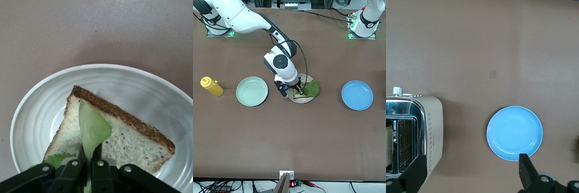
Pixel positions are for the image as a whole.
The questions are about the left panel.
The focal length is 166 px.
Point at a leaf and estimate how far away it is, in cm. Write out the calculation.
Location: (92, 127)
Edge pixels: (80, 131), (111, 127)
Size in the image = √((111 - 80)² + (131 - 127)²) = 31 px
True size ≈ 2.5 cm
Depth = focal length × true size / size in the image = 166 × 2.5 / 31 = 13.4 cm
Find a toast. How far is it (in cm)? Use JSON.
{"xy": [128, 135], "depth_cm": 14.9}
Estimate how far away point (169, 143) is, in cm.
14.7
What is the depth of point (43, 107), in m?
0.16
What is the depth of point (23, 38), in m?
0.16
